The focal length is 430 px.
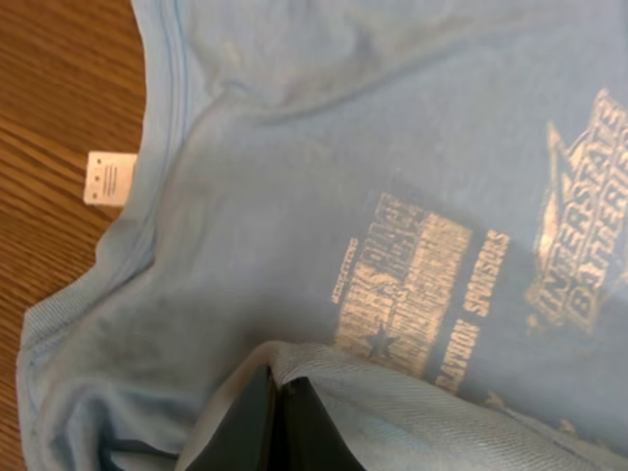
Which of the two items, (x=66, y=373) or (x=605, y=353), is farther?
(x=605, y=353)

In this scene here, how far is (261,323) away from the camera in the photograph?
210 millimetres

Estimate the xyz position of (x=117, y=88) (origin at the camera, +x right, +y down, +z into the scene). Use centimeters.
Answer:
(-10.0, -7.5, 20.8)

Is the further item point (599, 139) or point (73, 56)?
point (599, 139)

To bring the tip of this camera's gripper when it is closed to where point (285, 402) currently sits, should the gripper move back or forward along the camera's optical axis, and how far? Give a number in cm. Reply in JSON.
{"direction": "back", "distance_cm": 1.9}

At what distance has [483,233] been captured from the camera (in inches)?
8.91

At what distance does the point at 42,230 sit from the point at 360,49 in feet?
0.61

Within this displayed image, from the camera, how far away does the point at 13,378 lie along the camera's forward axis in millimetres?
195

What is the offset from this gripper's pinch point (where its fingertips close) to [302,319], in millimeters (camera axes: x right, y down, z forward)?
(3, 8, 117)

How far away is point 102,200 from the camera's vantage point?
0.20m

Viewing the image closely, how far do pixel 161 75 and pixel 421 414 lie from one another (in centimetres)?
21.4

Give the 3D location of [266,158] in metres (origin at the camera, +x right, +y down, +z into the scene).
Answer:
(-0.025, -0.039, 0.215)

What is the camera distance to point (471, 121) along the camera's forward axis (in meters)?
0.23

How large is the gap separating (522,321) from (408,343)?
0.06 meters

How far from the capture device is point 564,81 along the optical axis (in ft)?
0.77

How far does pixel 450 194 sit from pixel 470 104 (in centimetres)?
4.9

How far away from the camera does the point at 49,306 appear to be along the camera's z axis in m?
0.20

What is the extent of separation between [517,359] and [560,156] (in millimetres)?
108

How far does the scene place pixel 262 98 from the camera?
21.7 centimetres

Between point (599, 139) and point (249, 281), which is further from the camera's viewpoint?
point (599, 139)

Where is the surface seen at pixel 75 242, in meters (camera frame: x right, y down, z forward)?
(-0.119, 0.004, 0.202)

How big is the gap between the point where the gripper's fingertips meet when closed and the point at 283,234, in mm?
124

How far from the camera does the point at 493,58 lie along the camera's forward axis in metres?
0.23

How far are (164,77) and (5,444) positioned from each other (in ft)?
0.65

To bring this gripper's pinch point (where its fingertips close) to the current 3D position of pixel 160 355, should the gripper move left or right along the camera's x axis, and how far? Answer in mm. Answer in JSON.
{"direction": "left", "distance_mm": 67}
